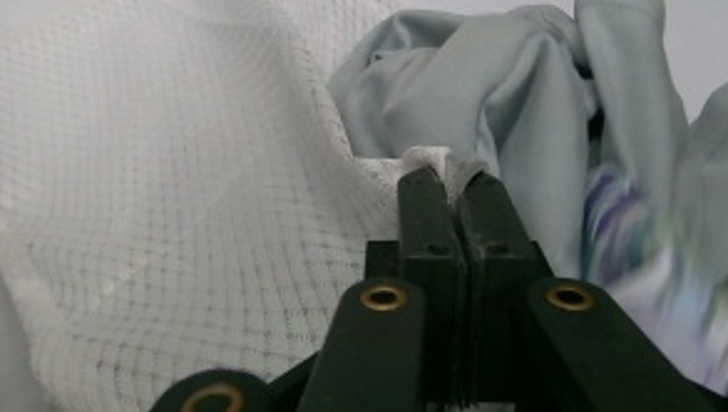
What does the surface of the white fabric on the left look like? A grid of small holes
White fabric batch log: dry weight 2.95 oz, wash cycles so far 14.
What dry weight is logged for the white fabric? The logged dry weight is 2.95 oz.
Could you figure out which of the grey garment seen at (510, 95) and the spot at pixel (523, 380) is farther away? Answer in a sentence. The grey garment seen at (510, 95) is deeper.
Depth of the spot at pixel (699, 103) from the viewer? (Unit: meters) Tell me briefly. Somewhere near 0.264 meters.
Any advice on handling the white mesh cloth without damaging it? Pull gently, avoid snagging the mesh
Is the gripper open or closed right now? The gripper is closed, with its jaws together.
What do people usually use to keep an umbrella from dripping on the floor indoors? An umbrella stand
